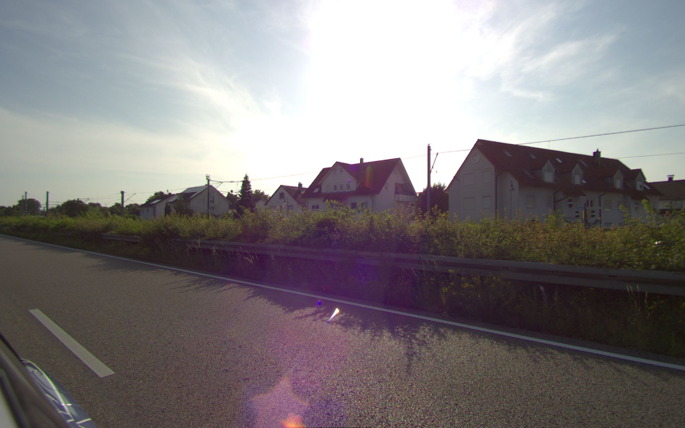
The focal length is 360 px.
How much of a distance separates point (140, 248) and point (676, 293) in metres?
14.8

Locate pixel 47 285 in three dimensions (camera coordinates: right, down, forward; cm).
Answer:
(-663, 163, 815)

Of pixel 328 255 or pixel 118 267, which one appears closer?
pixel 328 255

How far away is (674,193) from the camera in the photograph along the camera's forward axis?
186 ft

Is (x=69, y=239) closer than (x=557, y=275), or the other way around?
(x=557, y=275)

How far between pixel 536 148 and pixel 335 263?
4656cm

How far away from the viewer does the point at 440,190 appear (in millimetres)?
53908

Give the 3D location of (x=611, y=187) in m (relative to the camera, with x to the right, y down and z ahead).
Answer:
(33.74, -3.00, 43.83)

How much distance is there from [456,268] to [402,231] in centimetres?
139

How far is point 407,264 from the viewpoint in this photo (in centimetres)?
665

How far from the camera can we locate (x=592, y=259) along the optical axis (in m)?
4.88

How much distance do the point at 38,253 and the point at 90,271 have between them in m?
9.09

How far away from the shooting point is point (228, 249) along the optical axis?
10.5 meters

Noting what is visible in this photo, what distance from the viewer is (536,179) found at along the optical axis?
38055 millimetres

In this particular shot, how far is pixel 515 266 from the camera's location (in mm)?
5439

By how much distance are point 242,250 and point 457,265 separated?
6.30 metres

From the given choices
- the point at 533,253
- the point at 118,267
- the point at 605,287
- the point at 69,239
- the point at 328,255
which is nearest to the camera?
the point at 605,287

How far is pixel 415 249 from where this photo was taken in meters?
6.79

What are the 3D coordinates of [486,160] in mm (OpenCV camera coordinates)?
(16453, -5635, 39240)

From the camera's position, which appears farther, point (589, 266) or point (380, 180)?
point (380, 180)

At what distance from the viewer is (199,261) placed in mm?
10723

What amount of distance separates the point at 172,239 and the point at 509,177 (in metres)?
34.9

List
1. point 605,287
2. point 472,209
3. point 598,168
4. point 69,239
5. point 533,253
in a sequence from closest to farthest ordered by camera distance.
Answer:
point 605,287 < point 533,253 < point 69,239 < point 472,209 < point 598,168
